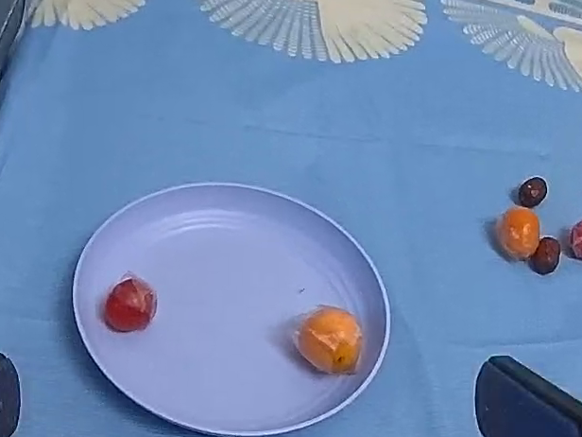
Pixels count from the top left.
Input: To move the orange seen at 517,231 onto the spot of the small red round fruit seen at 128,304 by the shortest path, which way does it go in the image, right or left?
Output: Left
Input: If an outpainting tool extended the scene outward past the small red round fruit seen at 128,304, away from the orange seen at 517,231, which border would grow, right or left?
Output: Left
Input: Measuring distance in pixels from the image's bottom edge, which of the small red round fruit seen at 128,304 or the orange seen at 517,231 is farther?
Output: The orange
